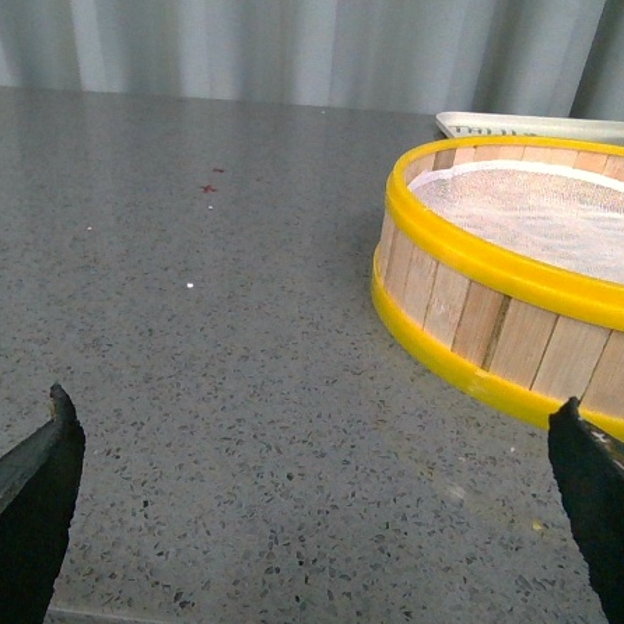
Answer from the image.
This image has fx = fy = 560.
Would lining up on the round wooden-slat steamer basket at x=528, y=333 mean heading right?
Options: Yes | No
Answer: Yes
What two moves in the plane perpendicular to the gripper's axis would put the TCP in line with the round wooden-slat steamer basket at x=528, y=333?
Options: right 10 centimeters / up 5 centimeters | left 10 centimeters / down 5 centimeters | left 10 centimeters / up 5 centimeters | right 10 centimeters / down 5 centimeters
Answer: right 10 centimeters / down 5 centimeters
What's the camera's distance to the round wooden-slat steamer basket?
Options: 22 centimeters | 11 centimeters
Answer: 22 centimeters
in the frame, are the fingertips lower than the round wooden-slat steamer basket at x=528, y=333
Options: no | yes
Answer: yes
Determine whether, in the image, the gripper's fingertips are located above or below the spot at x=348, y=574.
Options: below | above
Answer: above
